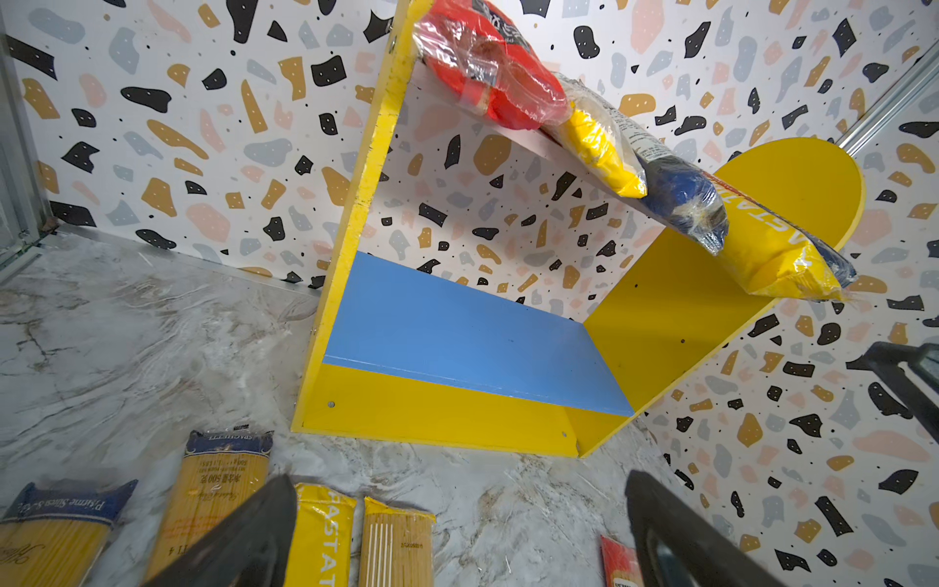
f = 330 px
<question>Placing a thin print of this photo face down on a lightbox and looking down through the paper, which side would the yellow PASTATIME bag at pixel x=321, y=547 appear on: left or right?</question>
<answer>right</answer>
<question>If you faced the camera, which of your ears, right or left, would be farther from the yellow PASTATIME bag at pixel x=321, y=547?</question>
<answer>left</answer>
